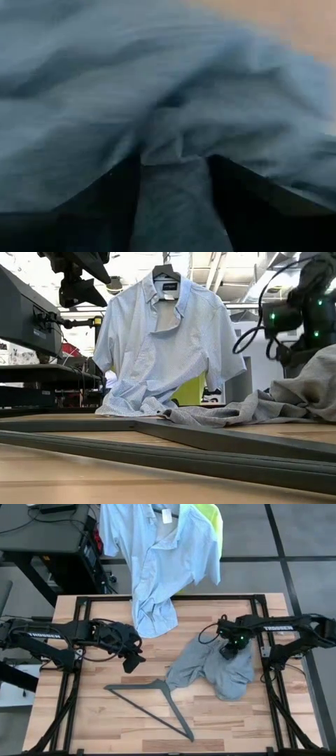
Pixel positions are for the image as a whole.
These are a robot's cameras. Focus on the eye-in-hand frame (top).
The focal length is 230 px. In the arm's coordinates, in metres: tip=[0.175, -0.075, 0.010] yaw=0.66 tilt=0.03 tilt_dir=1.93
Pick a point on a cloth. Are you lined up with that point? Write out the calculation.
Cloth: pixel (171, 151)
Spot straight below the gripper: (176, 164)
Error right in the picture ~ -0.003 m
Error up in the picture ~ 0.009 m
Picture right, in the arm's axes = (cos(yaw), sin(yaw)) = (cos(0.66), sin(0.66)) = (0.790, 0.613)
Picture up, in the arm's axes = (-sin(yaw), cos(yaw)) = (-0.613, 0.790)
Move = error right * picture right + error up * picture up = -0.003 * (0.790, 0.613) + 0.009 * (-0.613, 0.790) = (-0.008, 0.005) m
New position = tip + move = (0.175, -0.075) + (-0.008, 0.005) = (0.167, -0.070) m
Distance to move = sqrt((-0.008)**2 + 0.005**2) = 0.009 m
Lined up (within 0.02 m)? 0.009 < 0.02, so yes
